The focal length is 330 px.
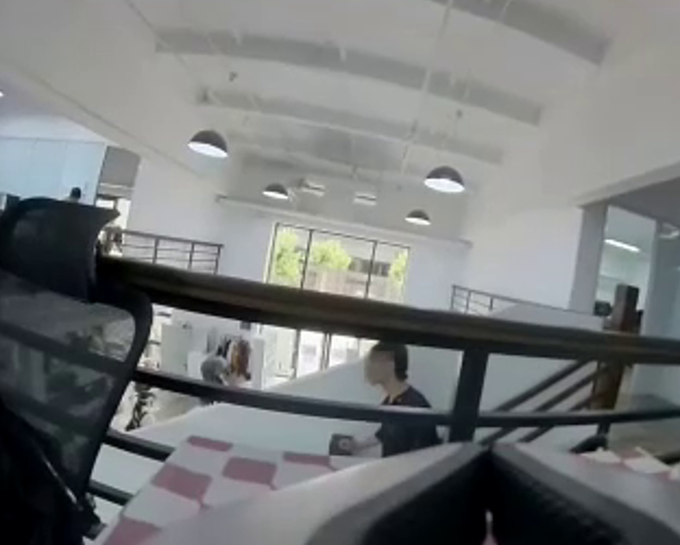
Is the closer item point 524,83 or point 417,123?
point 524,83

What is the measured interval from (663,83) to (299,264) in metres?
5.424

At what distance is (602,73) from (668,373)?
3731mm

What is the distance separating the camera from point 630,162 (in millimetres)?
1837

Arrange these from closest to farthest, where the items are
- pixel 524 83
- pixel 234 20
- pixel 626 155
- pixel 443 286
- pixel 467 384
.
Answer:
pixel 467 384 → pixel 626 155 → pixel 524 83 → pixel 234 20 → pixel 443 286

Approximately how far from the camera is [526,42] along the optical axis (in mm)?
2544

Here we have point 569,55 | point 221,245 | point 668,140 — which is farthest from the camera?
point 221,245

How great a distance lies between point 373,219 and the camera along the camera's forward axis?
18.953 feet

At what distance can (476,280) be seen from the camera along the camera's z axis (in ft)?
17.056

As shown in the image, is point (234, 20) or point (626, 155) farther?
point (234, 20)

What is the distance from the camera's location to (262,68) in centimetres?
433.6

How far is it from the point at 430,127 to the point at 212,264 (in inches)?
170.65

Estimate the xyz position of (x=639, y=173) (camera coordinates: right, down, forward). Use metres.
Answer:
(2.189, -0.822, 1.739)

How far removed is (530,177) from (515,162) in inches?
29.50

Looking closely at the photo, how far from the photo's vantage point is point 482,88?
3597mm

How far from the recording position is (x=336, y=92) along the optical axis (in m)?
4.533

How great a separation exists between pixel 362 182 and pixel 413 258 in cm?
164.4

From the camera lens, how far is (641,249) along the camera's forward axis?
10.019 feet

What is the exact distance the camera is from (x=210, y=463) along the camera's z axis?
1.731 feet

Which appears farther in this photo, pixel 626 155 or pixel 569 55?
pixel 569 55

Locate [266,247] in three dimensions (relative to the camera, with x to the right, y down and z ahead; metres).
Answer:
(-1.281, -0.433, 6.099)

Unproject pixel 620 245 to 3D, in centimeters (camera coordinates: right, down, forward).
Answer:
(349.0, -39.3, 314.7)

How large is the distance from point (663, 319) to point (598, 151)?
8.275 ft
